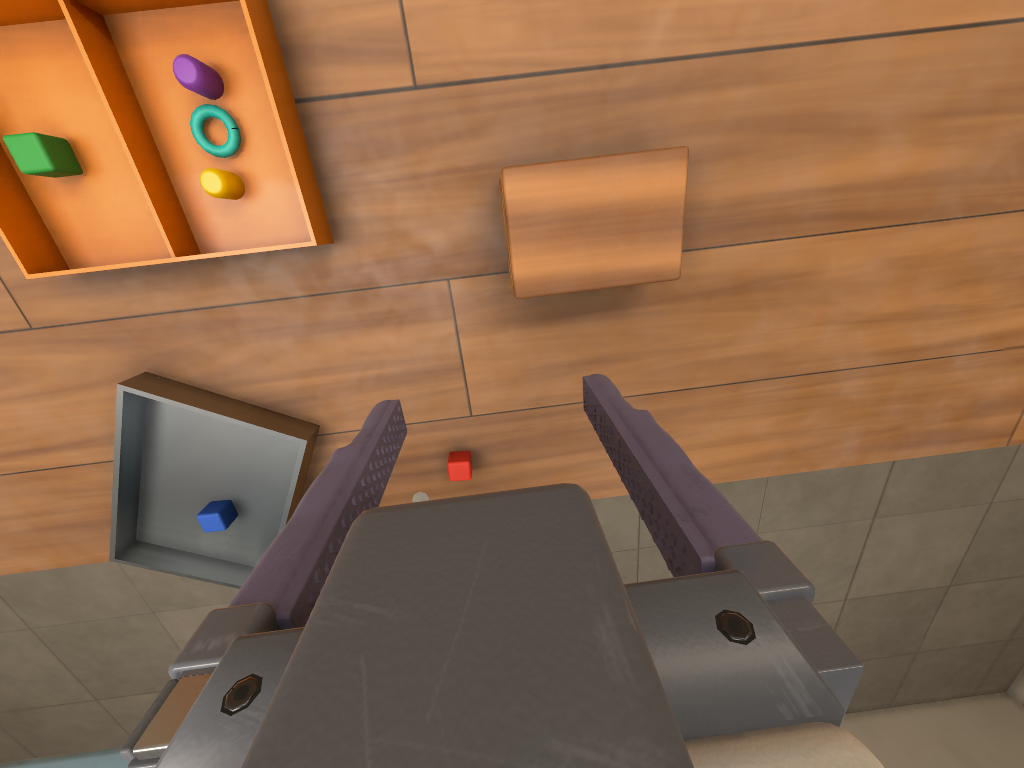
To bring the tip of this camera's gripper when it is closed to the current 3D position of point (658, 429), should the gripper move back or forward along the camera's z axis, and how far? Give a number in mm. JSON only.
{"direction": "back", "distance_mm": 51}

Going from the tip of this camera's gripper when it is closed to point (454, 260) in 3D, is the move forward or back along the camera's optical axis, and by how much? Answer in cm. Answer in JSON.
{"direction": "forward", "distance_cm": 16.2}

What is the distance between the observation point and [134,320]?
333 millimetres

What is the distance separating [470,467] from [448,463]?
0.023 m

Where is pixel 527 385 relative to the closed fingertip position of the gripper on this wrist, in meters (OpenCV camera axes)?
(0.024, -0.007, 0.213)

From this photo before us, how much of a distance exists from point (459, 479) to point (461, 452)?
0.028 m

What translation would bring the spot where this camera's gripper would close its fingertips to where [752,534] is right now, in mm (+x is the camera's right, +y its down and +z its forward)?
(58, 22, -91)

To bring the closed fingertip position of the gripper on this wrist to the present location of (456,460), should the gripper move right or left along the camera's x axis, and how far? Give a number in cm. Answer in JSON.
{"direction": "left", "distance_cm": 4.9}

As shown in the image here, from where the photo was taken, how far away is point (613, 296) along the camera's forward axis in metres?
0.351

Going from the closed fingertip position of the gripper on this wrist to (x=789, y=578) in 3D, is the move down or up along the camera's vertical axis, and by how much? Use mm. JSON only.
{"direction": "down", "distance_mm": 25}

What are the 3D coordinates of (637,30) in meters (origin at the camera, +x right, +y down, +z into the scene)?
(0.093, -0.261, 0.276)

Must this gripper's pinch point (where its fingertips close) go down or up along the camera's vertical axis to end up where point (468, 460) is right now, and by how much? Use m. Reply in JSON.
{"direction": "down", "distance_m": 0.070}

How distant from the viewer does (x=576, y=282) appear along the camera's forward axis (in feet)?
0.935

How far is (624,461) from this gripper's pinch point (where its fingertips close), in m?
0.069

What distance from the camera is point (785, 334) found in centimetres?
37.7

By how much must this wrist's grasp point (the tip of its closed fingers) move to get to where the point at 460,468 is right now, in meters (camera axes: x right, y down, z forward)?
(-0.045, 0.078, 0.218)

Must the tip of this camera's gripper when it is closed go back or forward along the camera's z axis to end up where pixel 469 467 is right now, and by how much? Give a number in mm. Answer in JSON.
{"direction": "forward", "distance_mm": 219}

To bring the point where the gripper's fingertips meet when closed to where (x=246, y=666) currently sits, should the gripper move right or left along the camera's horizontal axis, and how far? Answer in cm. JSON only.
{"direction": "left", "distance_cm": 3.0}

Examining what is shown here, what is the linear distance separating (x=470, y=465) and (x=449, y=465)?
0.071ft

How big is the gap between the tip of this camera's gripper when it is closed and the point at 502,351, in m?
0.201
